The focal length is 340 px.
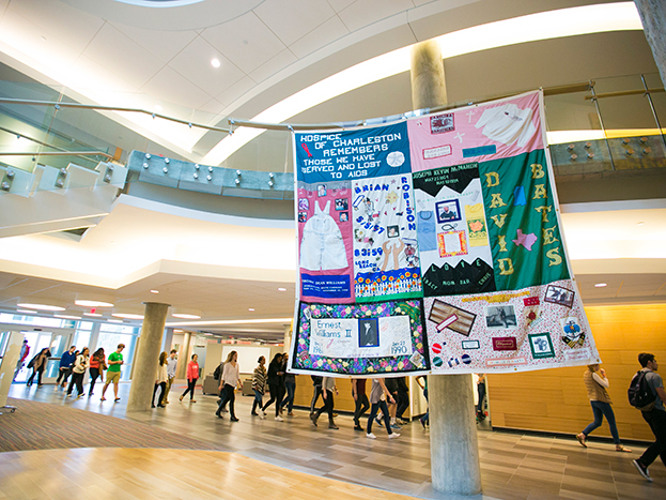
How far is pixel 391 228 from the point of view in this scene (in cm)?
359

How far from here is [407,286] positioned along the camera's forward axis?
3.40 metres

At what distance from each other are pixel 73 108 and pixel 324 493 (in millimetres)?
7157

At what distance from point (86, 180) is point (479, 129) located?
6454 mm

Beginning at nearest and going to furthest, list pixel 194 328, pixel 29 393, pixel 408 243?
pixel 408 243 → pixel 29 393 → pixel 194 328

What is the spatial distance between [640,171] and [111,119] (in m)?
9.02

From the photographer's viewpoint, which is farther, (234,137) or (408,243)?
(234,137)

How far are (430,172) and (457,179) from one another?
0.28 meters

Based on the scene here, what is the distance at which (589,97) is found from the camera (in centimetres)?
534

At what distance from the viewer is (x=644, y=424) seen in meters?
7.86

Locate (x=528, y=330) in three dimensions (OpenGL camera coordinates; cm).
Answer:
(171, -70, -299)

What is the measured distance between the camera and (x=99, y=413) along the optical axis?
8.77 m

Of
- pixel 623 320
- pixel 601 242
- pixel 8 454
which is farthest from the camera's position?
pixel 623 320

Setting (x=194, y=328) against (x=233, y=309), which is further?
(x=194, y=328)

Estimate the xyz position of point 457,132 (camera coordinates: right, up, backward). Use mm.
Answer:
(1361, 1291, -3761)

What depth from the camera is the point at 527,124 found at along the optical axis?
357 cm

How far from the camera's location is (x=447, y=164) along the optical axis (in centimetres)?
364

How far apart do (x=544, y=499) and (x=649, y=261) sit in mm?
5089

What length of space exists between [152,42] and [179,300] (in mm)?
7331

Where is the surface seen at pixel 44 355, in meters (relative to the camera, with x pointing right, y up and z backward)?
(-12.65, -4.64, -14.88)

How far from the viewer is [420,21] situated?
6.20 metres

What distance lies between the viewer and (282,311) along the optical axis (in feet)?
41.4

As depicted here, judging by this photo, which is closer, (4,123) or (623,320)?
(4,123)
